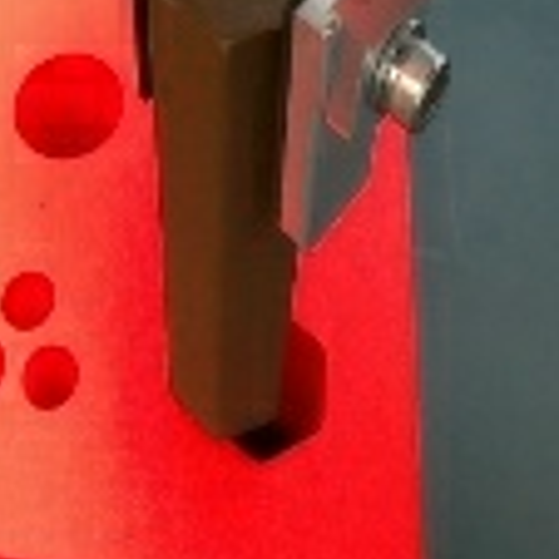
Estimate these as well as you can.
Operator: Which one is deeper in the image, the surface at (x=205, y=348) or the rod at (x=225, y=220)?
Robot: surface at (x=205, y=348)
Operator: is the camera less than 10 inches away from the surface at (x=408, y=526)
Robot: yep
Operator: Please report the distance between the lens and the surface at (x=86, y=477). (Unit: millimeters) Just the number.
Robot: 189
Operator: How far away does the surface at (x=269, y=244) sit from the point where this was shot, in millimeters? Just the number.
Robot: 152
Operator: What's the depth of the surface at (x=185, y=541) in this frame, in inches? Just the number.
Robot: 7.3
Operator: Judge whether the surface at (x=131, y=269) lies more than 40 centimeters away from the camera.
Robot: nope
